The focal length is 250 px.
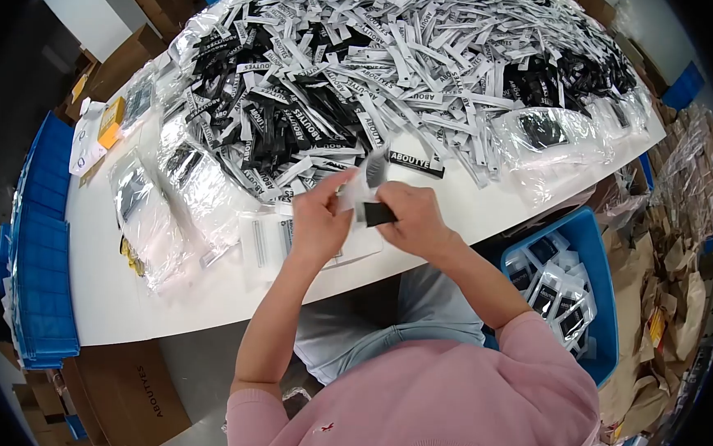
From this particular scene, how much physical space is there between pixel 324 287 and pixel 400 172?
254mm

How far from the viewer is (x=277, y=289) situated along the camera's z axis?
0.914ft

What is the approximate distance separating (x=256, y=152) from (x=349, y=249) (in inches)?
10.26

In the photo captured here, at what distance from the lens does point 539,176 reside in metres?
0.417

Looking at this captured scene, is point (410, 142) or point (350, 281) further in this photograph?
point (410, 142)

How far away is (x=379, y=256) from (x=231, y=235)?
0.902ft

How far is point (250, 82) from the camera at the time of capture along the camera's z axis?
0.471 meters

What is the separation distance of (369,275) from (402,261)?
6.2 centimetres

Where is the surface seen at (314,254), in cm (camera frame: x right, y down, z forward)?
(-4.6, 3.6, 27.7)

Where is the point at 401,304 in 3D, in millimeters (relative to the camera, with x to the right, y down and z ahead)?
(109, 197, 581)

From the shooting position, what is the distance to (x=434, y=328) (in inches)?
18.84

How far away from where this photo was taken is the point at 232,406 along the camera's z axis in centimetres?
21.9

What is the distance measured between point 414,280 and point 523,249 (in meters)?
0.405

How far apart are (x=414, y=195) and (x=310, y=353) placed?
0.446m

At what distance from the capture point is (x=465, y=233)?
1.444 feet

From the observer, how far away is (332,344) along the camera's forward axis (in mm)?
503

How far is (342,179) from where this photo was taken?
0.966 feet

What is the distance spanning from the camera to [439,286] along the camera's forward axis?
505 millimetres

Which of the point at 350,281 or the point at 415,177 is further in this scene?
the point at 415,177

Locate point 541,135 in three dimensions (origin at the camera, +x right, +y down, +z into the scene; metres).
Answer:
(0.377, -0.177, 0.385)
